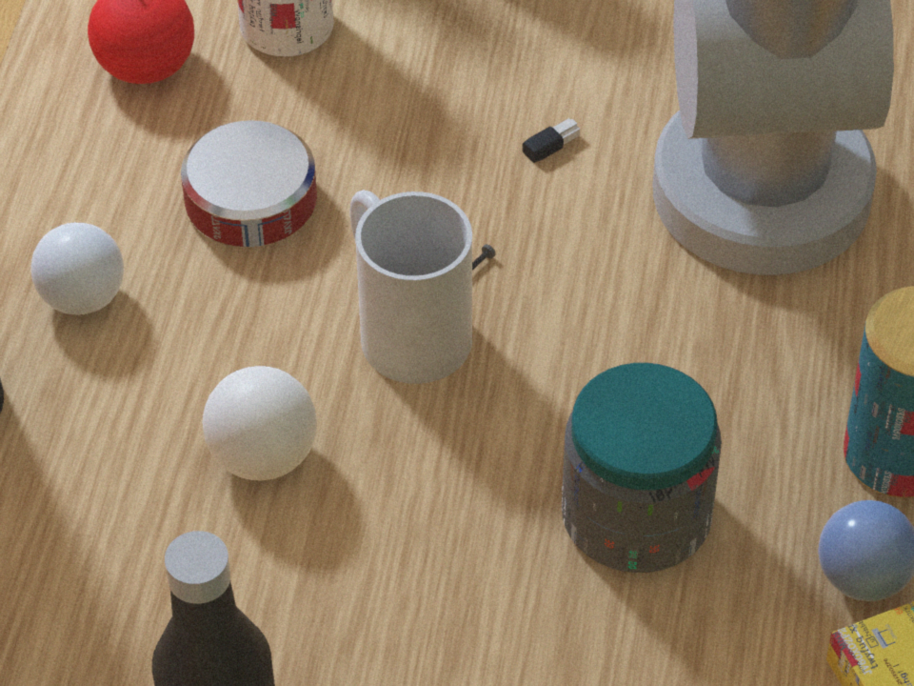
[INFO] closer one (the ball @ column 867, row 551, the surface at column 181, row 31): ball @ column 867, row 551
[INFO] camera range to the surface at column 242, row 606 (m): 1.50
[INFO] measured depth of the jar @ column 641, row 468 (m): 1.44
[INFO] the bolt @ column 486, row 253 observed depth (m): 1.66
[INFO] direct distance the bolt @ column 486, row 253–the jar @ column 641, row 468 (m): 0.26
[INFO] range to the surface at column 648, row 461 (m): 1.44
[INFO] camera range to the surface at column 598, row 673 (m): 1.47
